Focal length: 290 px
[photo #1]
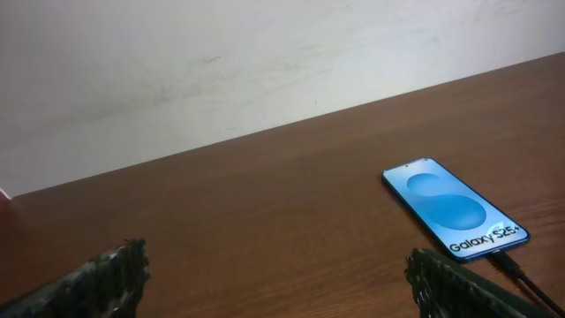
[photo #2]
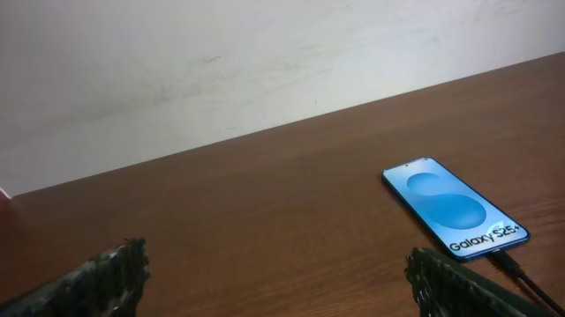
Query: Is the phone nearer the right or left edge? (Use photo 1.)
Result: right
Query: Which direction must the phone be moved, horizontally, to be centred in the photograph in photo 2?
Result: left
